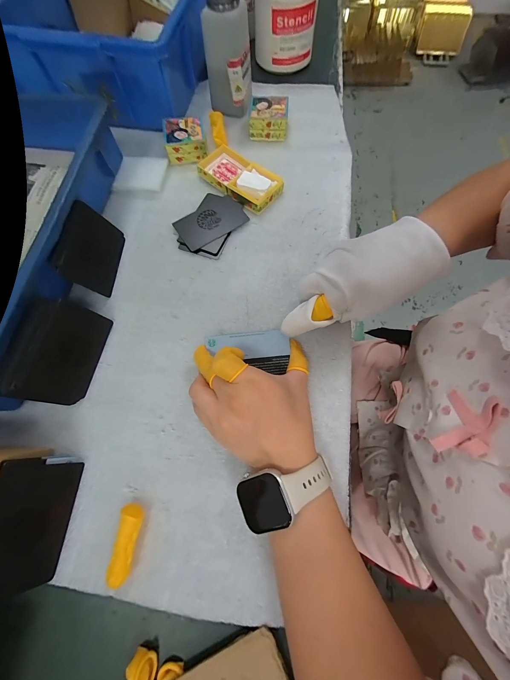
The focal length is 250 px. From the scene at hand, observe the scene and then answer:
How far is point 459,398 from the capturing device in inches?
7.40

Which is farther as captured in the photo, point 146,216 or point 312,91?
point 312,91

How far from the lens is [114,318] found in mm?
279

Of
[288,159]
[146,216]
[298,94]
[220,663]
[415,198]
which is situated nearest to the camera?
[220,663]

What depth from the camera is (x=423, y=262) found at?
22.0 cm

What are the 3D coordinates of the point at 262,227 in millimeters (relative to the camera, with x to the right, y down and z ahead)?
(10, -142, 317)

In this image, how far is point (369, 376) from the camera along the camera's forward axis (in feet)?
1.34

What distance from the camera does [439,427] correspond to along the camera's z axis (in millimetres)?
186

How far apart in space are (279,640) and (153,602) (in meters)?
0.10

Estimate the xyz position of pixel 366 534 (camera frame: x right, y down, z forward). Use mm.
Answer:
(156, 271, 351)

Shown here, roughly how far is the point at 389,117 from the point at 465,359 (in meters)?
2.00

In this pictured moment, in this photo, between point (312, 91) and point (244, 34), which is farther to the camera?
point (312, 91)

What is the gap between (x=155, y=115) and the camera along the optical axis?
0.36 meters

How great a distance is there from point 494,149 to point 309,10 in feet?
5.61

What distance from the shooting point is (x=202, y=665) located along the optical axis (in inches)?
7.07

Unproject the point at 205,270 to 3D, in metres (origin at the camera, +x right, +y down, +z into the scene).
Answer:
(-0.058, -0.082, 0.296)

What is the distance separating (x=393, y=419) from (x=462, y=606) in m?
0.13

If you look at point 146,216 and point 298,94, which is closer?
point 146,216

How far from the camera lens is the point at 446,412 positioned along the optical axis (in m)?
0.19

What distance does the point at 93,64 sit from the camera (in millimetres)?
308

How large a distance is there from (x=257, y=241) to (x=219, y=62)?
0.823ft

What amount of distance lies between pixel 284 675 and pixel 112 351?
0.30 meters

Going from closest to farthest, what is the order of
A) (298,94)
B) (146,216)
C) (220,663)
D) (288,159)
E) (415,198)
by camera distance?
(220,663) → (146,216) → (288,159) → (298,94) → (415,198)
